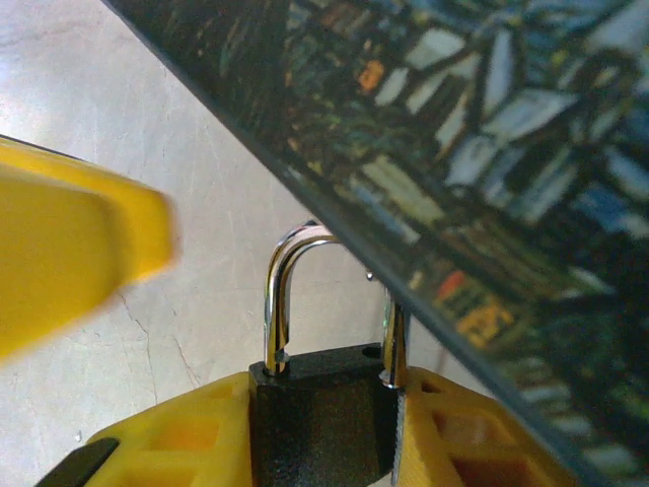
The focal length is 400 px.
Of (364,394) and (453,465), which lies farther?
(364,394)

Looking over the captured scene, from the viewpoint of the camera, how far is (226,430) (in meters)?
0.07

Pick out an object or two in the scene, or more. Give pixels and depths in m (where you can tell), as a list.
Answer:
- padlock [322,406]: 0.076 m
- painted tin [456,152]

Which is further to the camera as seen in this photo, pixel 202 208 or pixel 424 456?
pixel 202 208

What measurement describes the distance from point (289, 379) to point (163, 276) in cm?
9.9

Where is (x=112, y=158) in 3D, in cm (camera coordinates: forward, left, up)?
(19.0, 10.0, 4.1)

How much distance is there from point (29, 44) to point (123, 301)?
208 mm

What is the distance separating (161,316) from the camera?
0.16 meters

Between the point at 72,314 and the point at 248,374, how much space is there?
42 millimetres

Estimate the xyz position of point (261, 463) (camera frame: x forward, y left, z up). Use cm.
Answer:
(7.6, 1.1, -4.2)

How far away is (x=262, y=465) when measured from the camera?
2.98 inches

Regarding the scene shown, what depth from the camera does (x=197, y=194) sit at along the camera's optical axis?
0.510ft

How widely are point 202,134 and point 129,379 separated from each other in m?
0.10

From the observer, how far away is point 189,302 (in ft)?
0.49

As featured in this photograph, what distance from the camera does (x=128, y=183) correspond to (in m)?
0.08

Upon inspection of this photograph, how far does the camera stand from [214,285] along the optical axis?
0.14 meters

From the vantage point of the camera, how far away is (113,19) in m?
0.21

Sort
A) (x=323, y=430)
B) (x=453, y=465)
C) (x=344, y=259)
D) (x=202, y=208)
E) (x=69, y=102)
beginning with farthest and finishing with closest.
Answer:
(x=69, y=102)
(x=202, y=208)
(x=344, y=259)
(x=323, y=430)
(x=453, y=465)
